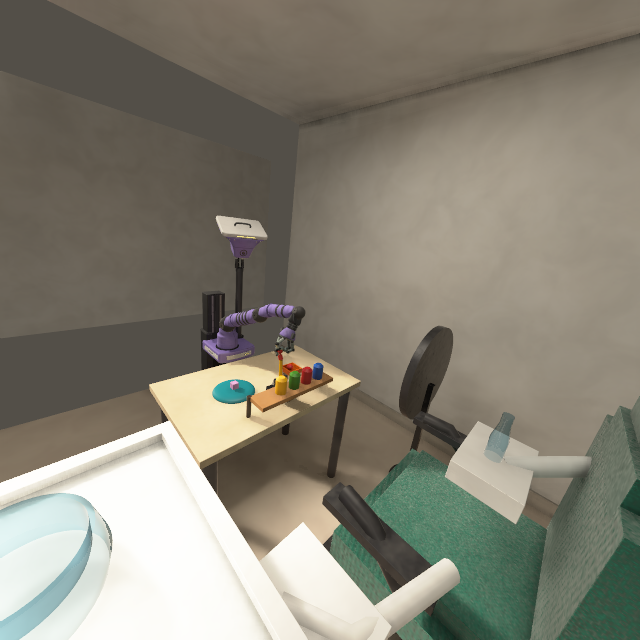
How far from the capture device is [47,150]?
3.301 meters

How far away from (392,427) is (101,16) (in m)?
3.931

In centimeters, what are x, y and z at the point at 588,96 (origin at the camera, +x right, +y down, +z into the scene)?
(157.6, -131.2, 157.0)

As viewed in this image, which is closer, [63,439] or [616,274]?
[616,274]

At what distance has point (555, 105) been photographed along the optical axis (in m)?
1.670

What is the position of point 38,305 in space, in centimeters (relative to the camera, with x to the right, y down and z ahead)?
(-384.1, -19.8, 364.9)

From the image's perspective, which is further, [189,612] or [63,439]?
[63,439]

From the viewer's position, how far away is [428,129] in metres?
2.201

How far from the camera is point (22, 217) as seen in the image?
3319 mm

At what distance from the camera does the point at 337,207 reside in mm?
2965

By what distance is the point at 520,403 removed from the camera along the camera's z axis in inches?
79.49

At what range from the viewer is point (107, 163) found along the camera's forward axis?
12.187ft

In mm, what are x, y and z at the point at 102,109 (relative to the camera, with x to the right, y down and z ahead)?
(-2870, -2777, 3528)

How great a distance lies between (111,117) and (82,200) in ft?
3.881

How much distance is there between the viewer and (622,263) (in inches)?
61.73

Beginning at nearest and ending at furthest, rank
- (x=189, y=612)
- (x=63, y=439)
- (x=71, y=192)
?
(x=189, y=612), (x=63, y=439), (x=71, y=192)

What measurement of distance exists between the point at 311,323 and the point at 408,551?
2.781 meters

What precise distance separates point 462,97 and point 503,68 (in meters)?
0.264

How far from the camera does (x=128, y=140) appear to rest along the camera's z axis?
12.457ft

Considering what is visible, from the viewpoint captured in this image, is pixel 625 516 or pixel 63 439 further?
pixel 63 439

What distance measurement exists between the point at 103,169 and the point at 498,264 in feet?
16.229

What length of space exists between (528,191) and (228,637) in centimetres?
253.1

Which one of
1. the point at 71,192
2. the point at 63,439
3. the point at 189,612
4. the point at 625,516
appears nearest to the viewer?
the point at 189,612
